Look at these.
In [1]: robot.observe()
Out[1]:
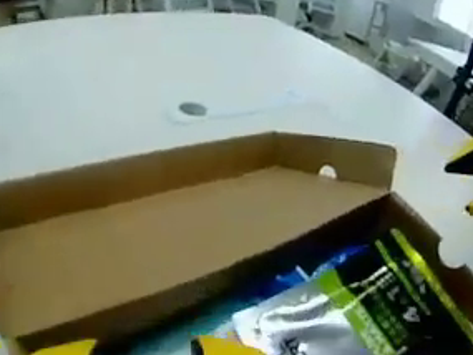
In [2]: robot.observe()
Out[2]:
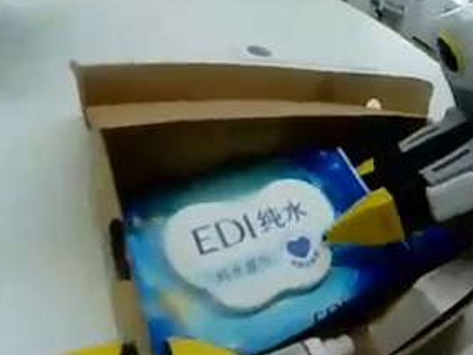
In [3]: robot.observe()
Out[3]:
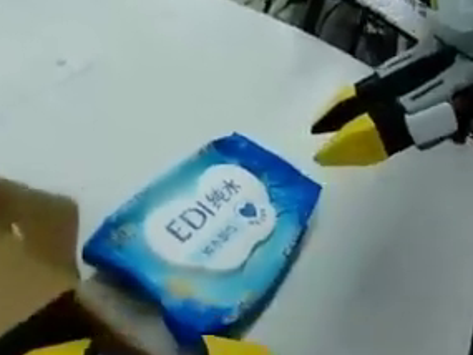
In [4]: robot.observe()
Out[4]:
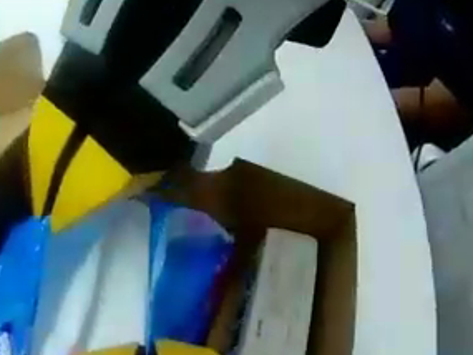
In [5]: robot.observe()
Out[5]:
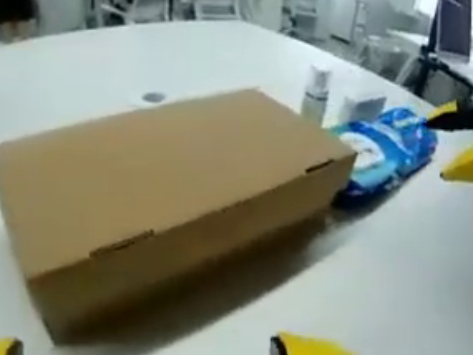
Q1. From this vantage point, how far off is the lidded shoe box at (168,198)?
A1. about 227 mm

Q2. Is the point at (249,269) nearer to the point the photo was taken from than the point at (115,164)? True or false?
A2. false

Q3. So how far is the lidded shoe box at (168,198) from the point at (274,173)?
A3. about 87 mm

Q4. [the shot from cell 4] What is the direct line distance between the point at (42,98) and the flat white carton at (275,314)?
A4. about 123 mm

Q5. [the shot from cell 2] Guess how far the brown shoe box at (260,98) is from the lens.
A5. about 377 mm

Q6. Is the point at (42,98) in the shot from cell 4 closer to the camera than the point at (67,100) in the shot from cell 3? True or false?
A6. true

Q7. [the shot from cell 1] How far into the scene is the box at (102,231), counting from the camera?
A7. about 234 mm

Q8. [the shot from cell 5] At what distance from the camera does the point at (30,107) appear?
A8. about 496 mm

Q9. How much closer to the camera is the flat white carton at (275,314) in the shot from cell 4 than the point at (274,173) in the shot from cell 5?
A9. 132 mm

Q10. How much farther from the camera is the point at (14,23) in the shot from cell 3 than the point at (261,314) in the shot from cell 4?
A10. 339 mm

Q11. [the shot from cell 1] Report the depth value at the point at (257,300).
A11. about 206 mm

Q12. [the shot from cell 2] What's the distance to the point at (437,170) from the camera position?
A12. about 178 mm

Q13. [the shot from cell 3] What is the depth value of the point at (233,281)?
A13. about 223 mm

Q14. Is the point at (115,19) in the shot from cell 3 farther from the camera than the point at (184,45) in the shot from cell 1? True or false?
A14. false

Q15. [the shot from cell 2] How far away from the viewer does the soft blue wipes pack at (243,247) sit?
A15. about 200 mm

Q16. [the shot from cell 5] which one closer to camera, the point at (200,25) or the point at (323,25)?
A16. the point at (200,25)

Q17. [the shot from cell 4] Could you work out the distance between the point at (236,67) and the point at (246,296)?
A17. about 109 mm

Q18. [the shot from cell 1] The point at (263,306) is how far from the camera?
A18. about 199 mm

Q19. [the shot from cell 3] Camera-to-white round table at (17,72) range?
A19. about 378 mm

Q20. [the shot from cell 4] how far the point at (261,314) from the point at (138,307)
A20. about 50 mm

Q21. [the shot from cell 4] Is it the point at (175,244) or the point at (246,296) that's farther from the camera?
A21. the point at (246,296)

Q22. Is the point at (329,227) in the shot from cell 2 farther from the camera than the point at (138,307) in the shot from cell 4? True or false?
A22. true

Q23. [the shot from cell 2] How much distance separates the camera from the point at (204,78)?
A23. about 345 mm

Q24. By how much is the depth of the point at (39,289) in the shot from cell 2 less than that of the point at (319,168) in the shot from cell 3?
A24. 206 mm

